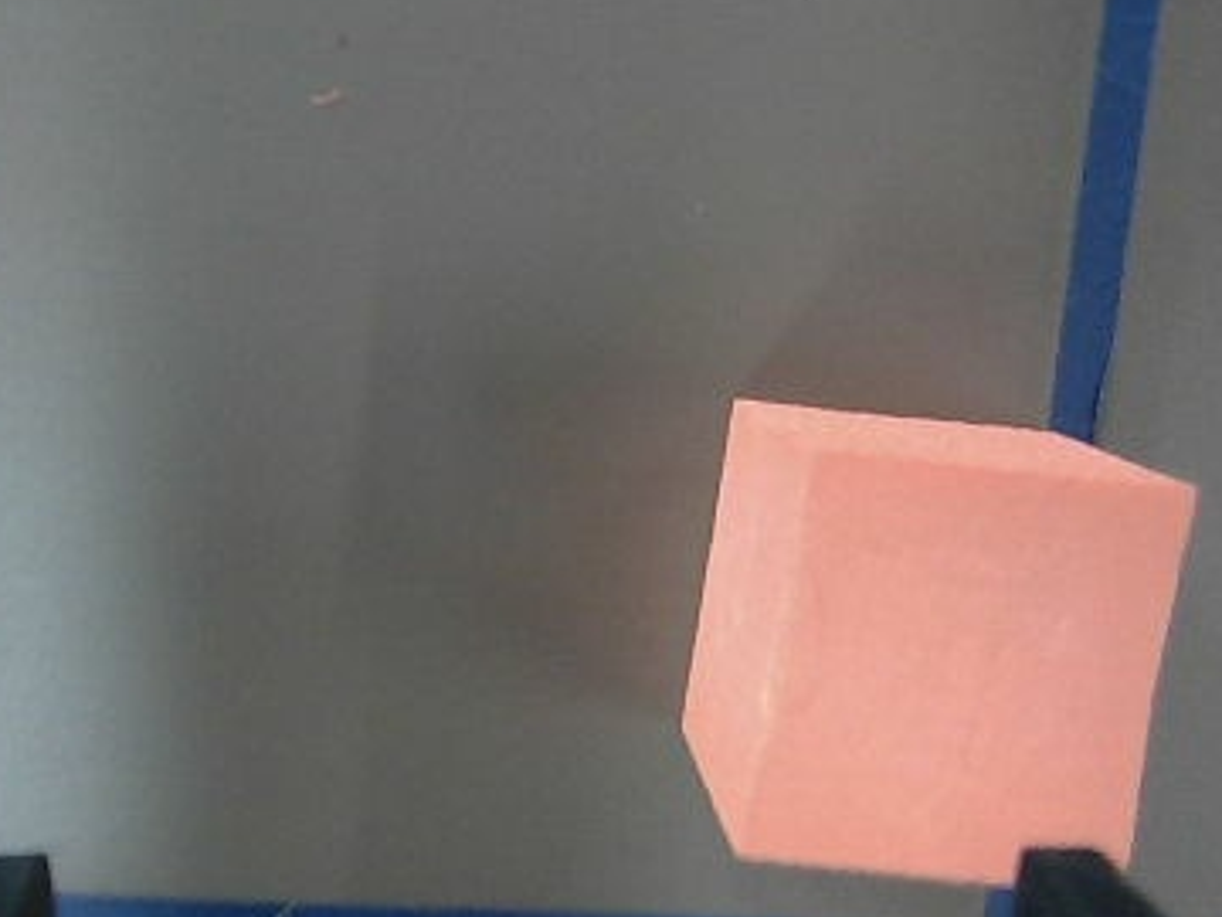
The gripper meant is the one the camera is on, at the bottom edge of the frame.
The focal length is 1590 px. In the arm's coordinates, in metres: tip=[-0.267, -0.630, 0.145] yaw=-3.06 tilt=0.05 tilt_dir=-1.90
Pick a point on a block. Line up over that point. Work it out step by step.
Block: at (941, 687)
Where the gripper would land: (479, 598)
Gap right in the picture ≈ 0.066 m
Gap up in the picture ≈ -0.002 m
Picture right, in the arm's axes = (cos(yaw), sin(yaw)) = (cos(-3.06), sin(-3.06)) = (-0.997, -0.082)
Picture up, in the arm's axes = (-sin(yaw), cos(yaw)) = (0.082, -0.997)
Move = gap right × picture right + gap up × picture up = 0.066 × (-0.997, -0.082) + (-0.002) × (0.082, -0.997) = (-0.066, -0.003) m
Target = tip + move = (-0.267, -0.630) + (-0.066, -0.003) = (-0.333, -0.633) m
Distance to move = √((-0.066)² + (-0.003)²) = 0.066 m
Lined up already (within 0.02 m)? 0.066 ≥ 0.02, so no
